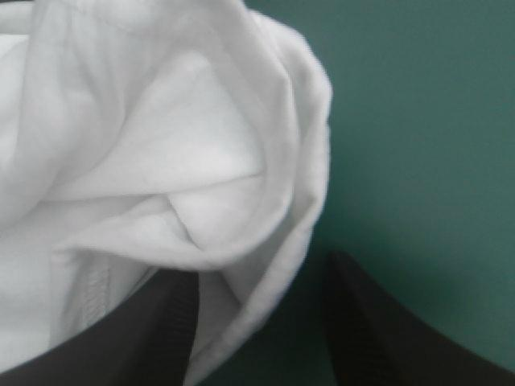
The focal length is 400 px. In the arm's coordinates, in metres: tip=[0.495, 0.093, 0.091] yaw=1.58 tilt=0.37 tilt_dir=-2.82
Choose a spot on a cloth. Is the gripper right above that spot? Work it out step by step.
Cloth: at (165, 138)
Spot straight below the gripper: (260, 278)
Offset right in the picture ≈ -0.026 m
Offset up in the picture ≈ 0.041 m
Picture right, in the arm's axes = (cos(yaw), sin(yaw)) = (cos(1.58), sin(1.58)) = (-0.009, 1.000)
Picture up, in the arm's axes = (-sin(yaw), cos(yaw)) = (-1.000, -0.009)
Move = offset right * picture right + offset up * picture up = -0.026 * (-0.009, 1.000) + 0.041 * (-1.000, -0.009) = (-0.041, -0.026) m
New position = tip + move = (0.495, 0.093) + (-0.041, -0.026) = (0.454, 0.067) m
Distance to move = sqrt((-0.041)^2 + (-0.026)^2) = 0.049 m
Lined up (within 0.02 m)? 0.049 >= 0.02, so no
